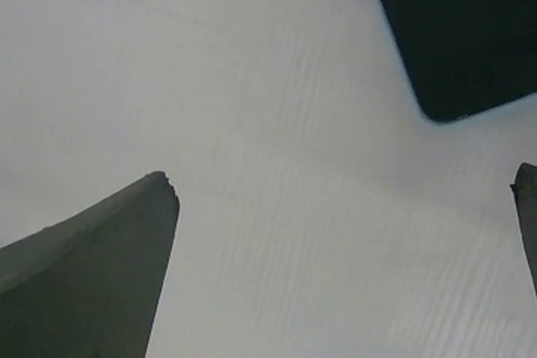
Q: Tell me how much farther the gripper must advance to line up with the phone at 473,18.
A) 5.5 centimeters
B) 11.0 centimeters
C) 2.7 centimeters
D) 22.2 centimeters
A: B) 11.0 centimeters
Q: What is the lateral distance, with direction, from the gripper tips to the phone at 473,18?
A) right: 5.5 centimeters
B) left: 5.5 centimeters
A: A) right: 5.5 centimeters
